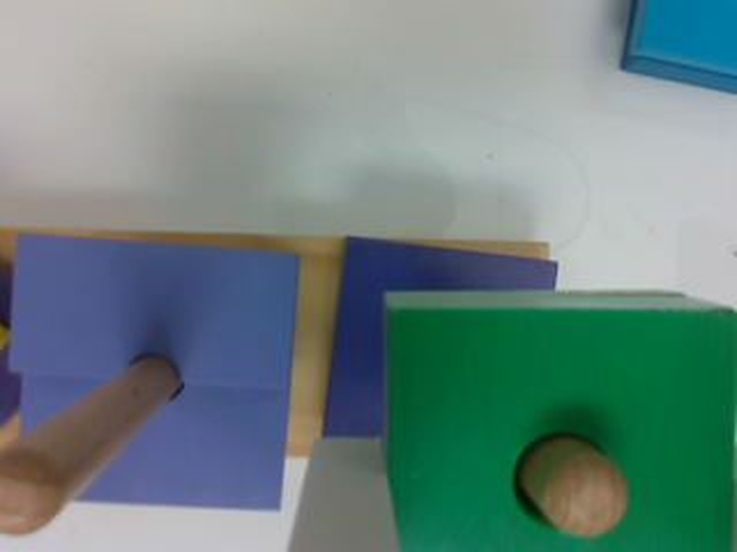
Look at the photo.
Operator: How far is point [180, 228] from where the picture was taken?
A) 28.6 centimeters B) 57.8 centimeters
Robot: A
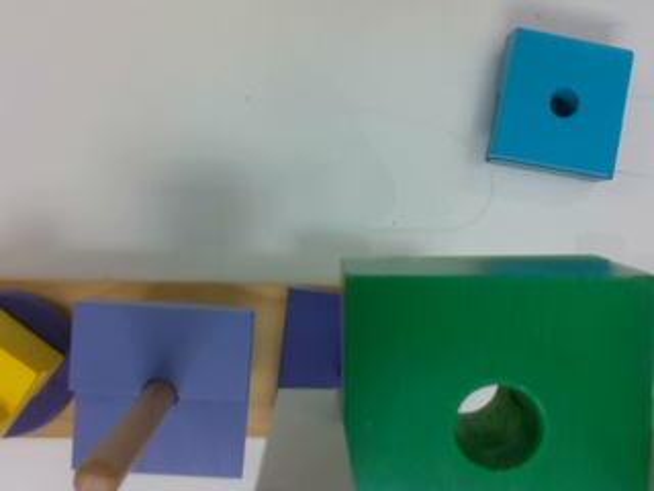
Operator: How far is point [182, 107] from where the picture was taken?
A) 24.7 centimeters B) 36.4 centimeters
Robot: B
